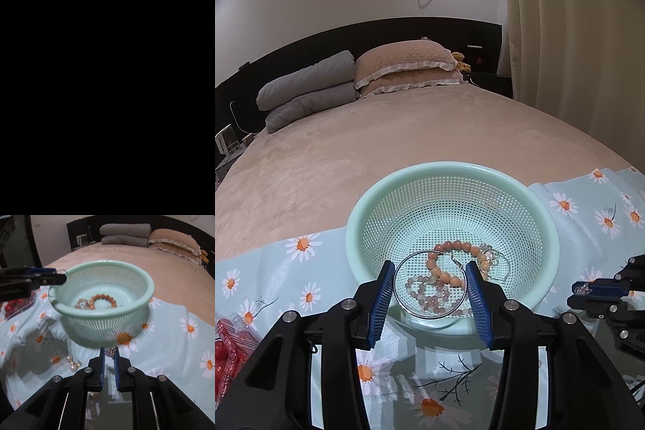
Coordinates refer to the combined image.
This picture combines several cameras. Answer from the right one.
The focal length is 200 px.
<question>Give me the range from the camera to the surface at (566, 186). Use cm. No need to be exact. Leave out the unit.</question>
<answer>33</answer>
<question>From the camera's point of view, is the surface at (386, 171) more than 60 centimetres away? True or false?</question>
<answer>false</answer>
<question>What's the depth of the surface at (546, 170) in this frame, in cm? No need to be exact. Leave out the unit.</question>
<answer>37</answer>
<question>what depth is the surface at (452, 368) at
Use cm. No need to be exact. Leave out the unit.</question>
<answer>15</answer>
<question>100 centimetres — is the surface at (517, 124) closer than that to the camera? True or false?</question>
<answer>true</answer>
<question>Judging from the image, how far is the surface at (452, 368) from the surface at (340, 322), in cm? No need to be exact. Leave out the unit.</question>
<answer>15</answer>
